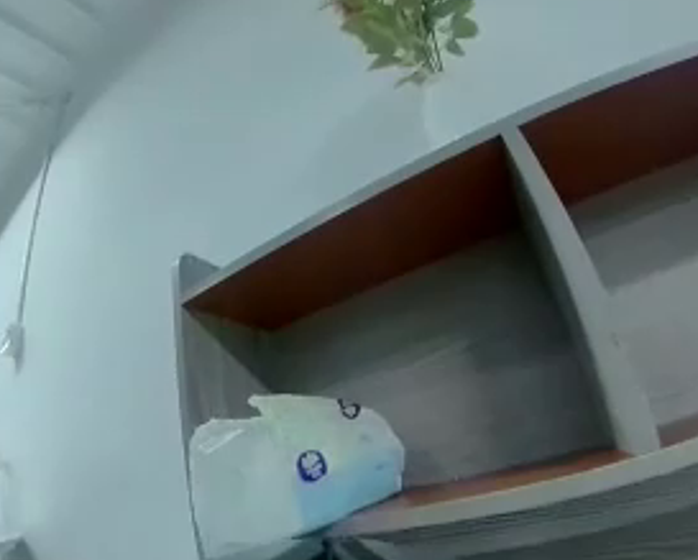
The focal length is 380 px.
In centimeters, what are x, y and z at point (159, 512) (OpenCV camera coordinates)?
(-28.1, 33.3, 46.2)

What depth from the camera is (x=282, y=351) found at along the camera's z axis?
430 mm

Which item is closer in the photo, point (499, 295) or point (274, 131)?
point (499, 295)

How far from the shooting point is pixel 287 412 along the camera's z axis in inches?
8.62

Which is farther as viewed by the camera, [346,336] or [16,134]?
[16,134]

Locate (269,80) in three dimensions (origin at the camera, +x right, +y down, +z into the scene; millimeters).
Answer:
(-134, -353, 657)

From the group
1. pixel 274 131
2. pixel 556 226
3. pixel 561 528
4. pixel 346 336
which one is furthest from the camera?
pixel 274 131

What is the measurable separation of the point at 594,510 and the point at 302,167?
0.51 m

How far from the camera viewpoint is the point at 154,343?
1.907 ft

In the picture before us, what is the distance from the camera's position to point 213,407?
0.33m

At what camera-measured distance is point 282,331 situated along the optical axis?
43.9cm

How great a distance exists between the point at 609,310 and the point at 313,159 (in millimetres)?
429

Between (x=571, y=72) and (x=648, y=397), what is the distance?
1.102ft

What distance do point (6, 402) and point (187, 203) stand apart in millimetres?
970

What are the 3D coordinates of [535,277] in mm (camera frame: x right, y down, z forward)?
(163, -6, 325)

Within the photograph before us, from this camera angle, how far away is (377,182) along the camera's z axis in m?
0.28

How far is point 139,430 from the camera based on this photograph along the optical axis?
0.54m

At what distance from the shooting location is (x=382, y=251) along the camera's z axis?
0.34m

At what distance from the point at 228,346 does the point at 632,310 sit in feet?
1.22

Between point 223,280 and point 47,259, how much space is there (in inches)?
41.54

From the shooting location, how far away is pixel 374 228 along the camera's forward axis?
1.010 feet

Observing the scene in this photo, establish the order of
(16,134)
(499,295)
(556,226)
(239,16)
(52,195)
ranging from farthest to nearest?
1. (16,134)
2. (52,195)
3. (239,16)
4. (499,295)
5. (556,226)

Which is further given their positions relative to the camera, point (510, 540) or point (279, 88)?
point (279, 88)
